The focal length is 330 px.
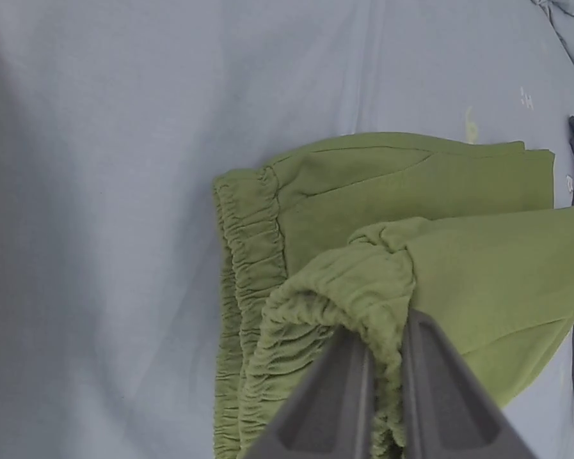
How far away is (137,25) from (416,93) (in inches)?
8.72

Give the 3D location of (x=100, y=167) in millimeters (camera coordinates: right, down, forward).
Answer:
(-89, -25, 152)

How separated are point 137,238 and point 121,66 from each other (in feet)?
0.275

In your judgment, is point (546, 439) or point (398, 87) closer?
point (398, 87)

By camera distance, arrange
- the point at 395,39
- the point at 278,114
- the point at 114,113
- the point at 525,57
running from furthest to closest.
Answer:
the point at 525,57
the point at 395,39
the point at 278,114
the point at 114,113

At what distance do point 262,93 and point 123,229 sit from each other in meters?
0.106

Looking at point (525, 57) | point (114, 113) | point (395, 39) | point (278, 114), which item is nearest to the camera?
point (114, 113)

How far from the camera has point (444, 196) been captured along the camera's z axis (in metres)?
0.241

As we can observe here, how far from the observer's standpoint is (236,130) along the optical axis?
0.183 meters

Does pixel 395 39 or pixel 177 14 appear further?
pixel 395 39

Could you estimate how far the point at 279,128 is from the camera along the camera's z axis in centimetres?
19.5

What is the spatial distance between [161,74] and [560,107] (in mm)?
688

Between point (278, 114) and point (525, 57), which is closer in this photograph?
point (278, 114)

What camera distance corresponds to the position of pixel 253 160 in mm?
188

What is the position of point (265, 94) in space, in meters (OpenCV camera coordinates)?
(-0.015, -0.079, 0.190)

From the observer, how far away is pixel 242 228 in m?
0.167

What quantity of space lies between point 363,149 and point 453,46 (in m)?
0.202

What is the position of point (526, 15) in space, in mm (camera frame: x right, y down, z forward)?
(434, -392, 417)

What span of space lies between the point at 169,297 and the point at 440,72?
29.6cm

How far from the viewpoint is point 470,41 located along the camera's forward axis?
305 mm

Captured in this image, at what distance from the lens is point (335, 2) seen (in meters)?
0.212

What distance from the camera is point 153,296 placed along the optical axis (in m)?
0.165

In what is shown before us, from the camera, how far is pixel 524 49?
0.393 metres
